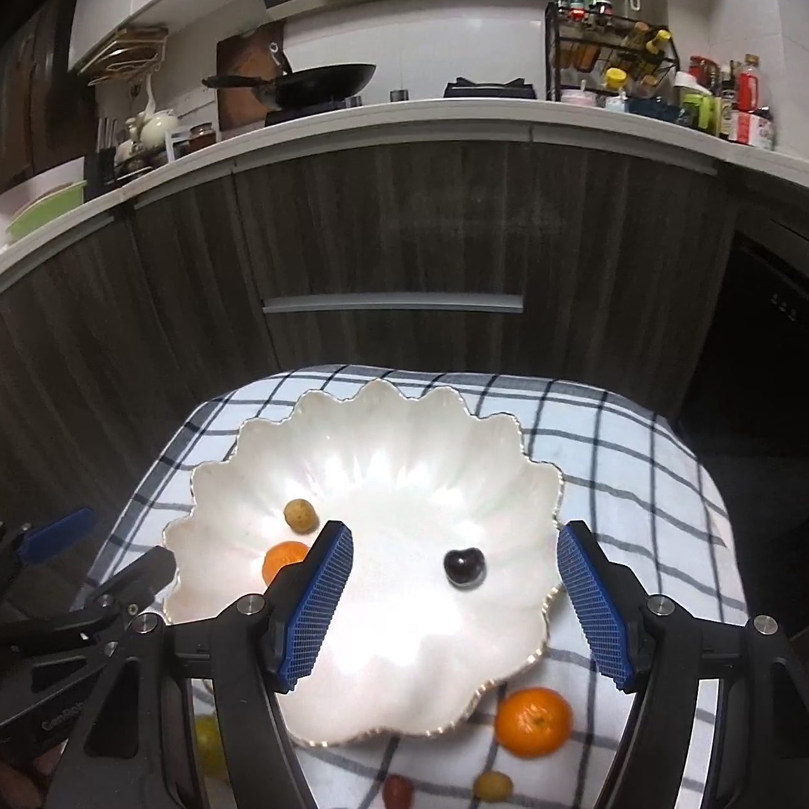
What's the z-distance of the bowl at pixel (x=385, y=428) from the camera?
34.0 centimeters
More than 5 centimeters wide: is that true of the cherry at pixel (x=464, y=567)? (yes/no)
No
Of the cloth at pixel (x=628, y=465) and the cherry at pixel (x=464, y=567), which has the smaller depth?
The cherry
